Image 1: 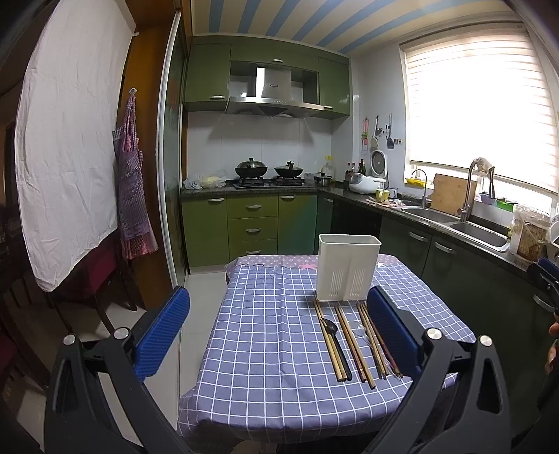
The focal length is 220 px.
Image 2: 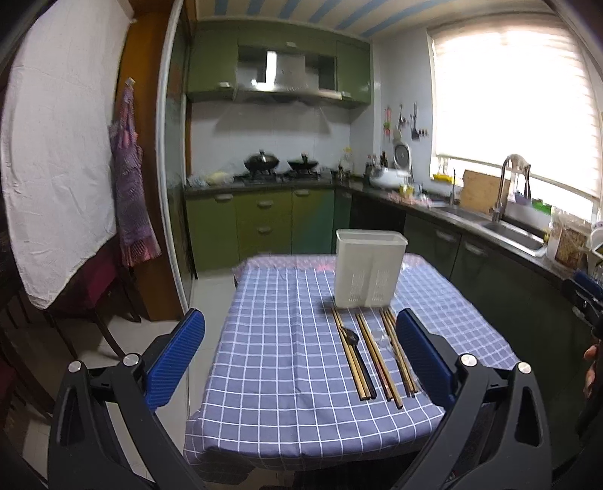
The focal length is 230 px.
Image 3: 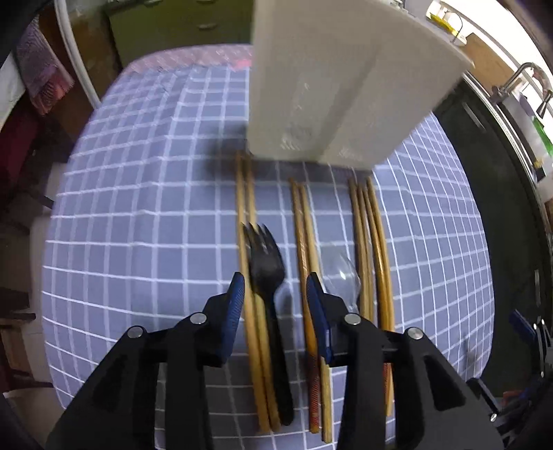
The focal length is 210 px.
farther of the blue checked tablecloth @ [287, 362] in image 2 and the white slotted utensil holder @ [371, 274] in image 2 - The white slotted utensil holder
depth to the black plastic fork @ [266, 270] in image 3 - 0.5 ft
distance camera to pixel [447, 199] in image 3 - 0.7 ft
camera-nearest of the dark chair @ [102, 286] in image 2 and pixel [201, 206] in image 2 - The dark chair @ [102, 286] in image 2
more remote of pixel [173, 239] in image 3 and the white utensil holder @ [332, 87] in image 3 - Pixel [173, 239] in image 3
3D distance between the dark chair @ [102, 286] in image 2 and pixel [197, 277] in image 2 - 3.4 ft
